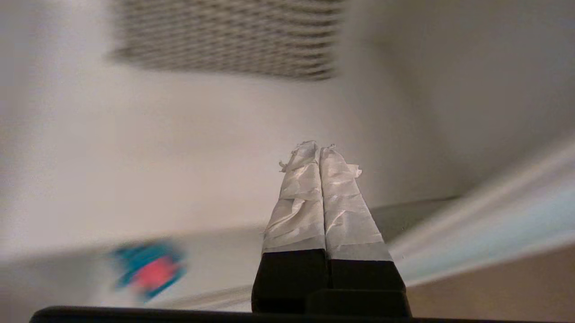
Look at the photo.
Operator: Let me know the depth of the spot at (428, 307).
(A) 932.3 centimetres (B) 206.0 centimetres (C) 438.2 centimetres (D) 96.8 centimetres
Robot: (D) 96.8 centimetres
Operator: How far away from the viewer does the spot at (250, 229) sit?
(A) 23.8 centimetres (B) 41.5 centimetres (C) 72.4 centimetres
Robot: (B) 41.5 centimetres
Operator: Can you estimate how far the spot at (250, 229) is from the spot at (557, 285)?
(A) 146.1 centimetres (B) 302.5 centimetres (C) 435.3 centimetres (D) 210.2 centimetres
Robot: (A) 146.1 centimetres
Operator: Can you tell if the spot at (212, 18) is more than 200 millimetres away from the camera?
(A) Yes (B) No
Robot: (A) Yes
